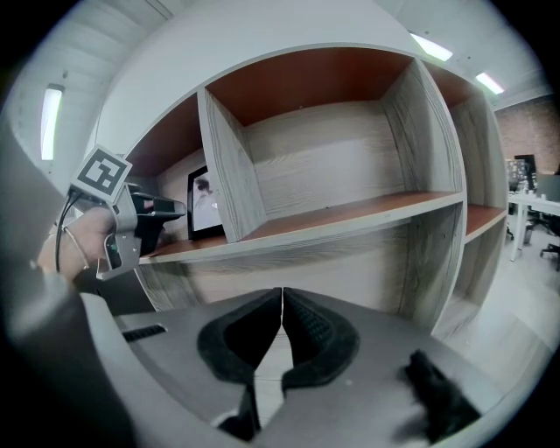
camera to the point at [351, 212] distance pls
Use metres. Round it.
0.15 metres

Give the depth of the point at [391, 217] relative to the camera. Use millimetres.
108 millimetres

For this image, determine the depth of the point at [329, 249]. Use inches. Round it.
10 inches

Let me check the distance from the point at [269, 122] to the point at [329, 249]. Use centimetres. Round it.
29 centimetres

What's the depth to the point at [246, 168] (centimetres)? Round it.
21 centimetres

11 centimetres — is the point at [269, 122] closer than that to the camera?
No

